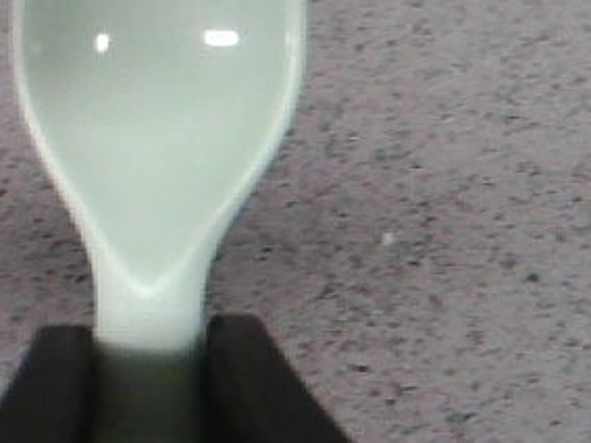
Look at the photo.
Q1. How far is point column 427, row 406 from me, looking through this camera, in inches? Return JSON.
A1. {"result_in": 13.1}

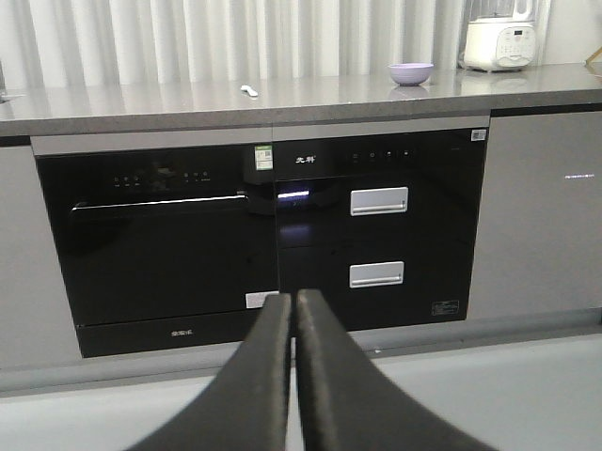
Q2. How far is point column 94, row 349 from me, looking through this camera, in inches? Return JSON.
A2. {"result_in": 53.8}

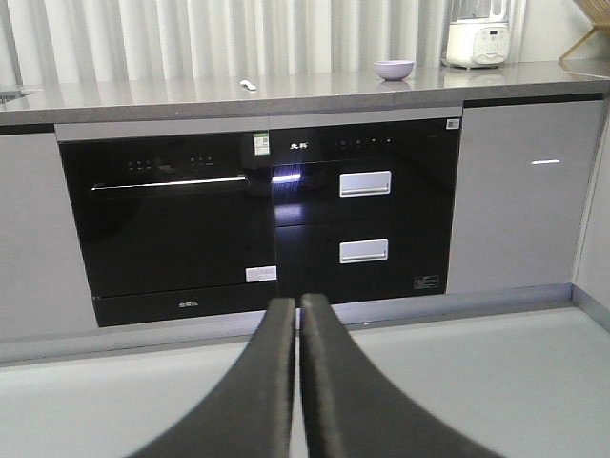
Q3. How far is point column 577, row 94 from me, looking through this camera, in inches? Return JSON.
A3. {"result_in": 56.8}

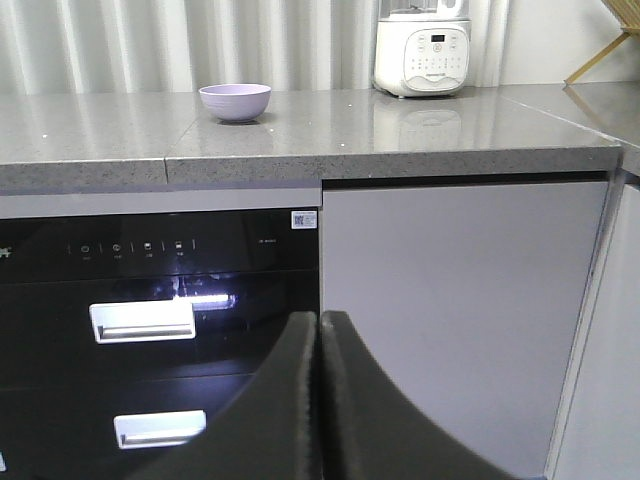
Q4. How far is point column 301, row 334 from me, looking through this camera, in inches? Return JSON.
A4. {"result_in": 4.2}

